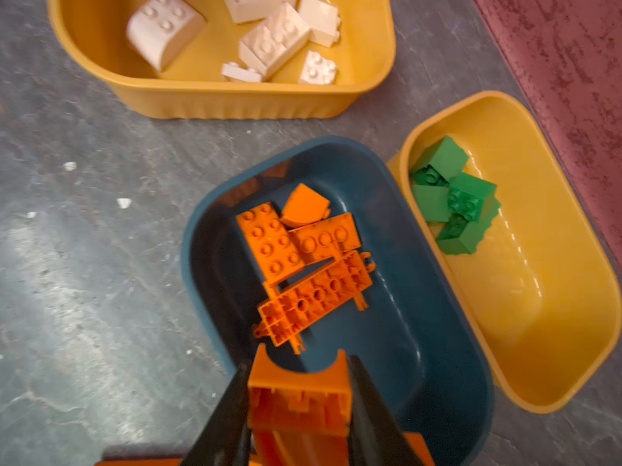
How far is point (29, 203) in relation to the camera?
0.18m

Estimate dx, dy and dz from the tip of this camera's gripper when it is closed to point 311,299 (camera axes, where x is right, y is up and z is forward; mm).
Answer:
(6, -3, 125)

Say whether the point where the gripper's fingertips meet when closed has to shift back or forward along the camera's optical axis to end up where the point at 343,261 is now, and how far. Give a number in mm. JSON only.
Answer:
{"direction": "forward", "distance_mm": 133}

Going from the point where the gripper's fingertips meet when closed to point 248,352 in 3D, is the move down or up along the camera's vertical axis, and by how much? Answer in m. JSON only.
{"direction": "down", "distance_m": 0.042}

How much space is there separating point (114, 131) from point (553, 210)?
1.356 feet

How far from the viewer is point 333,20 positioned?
262 mm

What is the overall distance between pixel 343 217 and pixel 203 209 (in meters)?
0.13

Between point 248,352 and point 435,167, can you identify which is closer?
point 248,352

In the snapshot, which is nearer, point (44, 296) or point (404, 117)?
point (44, 296)

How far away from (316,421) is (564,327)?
0.33 meters

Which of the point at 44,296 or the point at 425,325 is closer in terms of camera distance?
the point at 44,296

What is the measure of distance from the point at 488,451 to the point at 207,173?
0.38 metres

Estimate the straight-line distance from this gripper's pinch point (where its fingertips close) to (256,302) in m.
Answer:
0.13

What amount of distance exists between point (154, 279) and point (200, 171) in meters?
0.09

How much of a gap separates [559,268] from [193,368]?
0.37 meters

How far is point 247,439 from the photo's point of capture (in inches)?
3.20

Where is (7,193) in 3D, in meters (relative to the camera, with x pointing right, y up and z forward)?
(-0.230, 0.028, 0.180)

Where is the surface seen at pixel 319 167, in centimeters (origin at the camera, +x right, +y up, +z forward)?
(0.7, 5.2, 22.2)

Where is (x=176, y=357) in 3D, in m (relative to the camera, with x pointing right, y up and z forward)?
(-0.108, -0.093, 0.204)

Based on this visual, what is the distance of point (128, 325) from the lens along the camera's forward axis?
0.20 meters

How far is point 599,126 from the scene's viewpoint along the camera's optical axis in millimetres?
343

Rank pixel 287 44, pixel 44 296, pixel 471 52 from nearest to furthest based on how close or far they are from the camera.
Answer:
pixel 44 296
pixel 287 44
pixel 471 52

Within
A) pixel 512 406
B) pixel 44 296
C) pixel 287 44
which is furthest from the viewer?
pixel 512 406

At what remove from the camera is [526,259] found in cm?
31.3

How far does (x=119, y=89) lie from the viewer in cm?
17.5

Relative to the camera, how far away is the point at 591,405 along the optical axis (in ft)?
1.07

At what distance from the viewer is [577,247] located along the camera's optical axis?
0.893 feet
